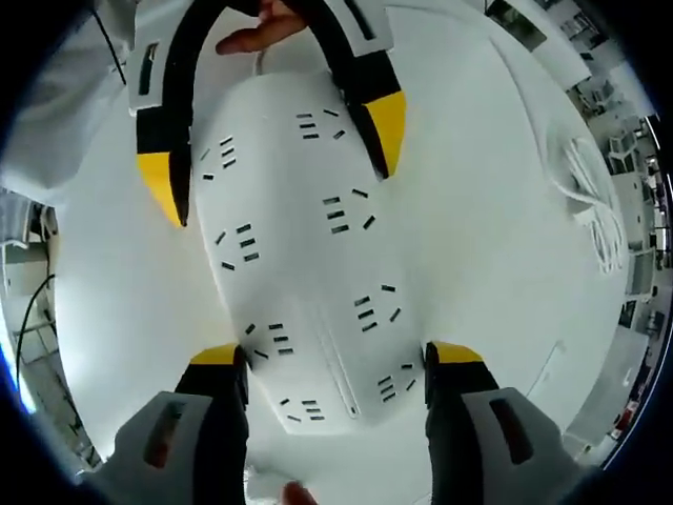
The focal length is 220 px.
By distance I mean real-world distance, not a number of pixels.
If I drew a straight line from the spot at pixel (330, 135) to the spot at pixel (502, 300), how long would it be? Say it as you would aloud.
Sixteen centimetres.
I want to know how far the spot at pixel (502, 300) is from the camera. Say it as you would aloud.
Thirteen centimetres.
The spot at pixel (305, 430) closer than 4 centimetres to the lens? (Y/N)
N.
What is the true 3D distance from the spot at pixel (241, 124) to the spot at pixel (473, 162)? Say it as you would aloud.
Fifteen centimetres.
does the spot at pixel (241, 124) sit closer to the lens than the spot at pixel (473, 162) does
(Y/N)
Y.
